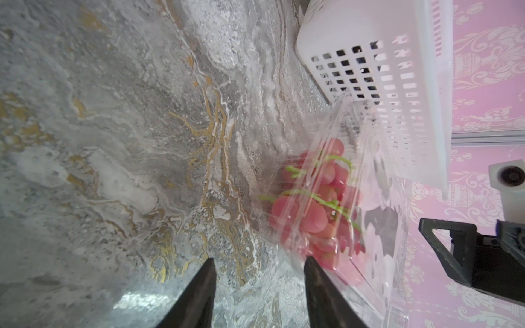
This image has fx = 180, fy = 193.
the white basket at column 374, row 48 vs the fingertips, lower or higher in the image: Higher.
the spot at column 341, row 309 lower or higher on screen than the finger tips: Lower.
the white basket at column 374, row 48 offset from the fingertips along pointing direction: 3.6 inches.
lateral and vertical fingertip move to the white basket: Right: 3.3 inches, up: 3.8 inches.
